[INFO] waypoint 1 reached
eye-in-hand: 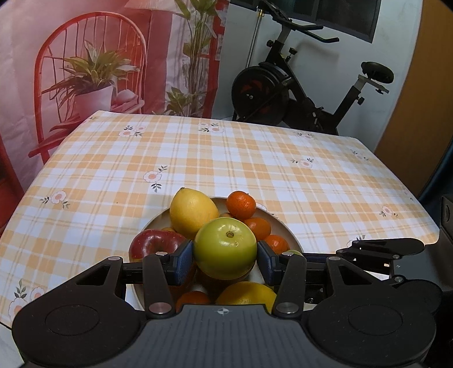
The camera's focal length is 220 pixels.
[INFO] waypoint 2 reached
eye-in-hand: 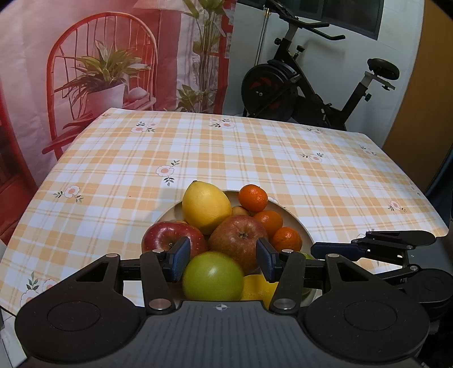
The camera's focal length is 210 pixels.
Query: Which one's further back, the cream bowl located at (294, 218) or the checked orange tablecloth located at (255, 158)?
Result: the checked orange tablecloth
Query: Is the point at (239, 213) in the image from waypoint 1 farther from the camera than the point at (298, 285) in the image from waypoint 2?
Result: yes
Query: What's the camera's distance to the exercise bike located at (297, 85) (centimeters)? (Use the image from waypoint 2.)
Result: 121.2 cm
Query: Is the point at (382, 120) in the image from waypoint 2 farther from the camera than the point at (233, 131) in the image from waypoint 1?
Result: yes
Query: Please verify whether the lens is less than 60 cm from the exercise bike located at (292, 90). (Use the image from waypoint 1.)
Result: no
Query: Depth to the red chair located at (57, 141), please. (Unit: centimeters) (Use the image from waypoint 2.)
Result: 46.6 cm
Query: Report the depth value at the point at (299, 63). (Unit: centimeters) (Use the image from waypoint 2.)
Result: 134.5 cm
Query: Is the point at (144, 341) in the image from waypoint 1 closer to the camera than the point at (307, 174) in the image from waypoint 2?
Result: yes
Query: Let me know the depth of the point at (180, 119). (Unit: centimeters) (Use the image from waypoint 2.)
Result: 50.9 cm
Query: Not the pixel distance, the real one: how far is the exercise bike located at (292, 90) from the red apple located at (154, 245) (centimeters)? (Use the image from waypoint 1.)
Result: 138.2 cm
